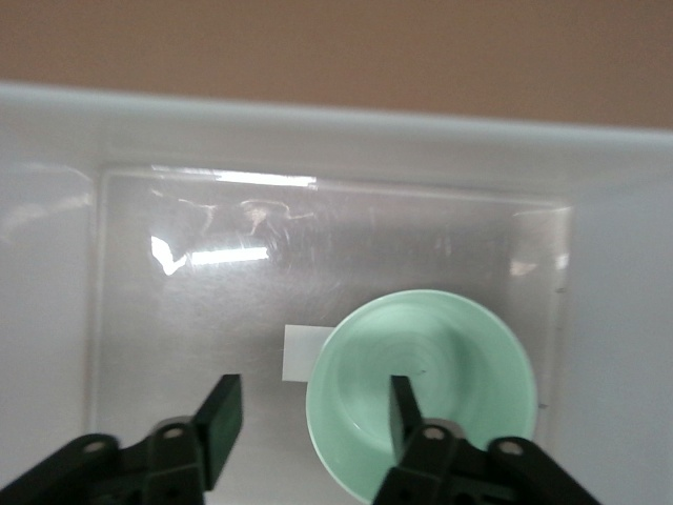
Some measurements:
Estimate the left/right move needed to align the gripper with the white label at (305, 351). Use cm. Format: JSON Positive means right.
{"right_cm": -1.1}
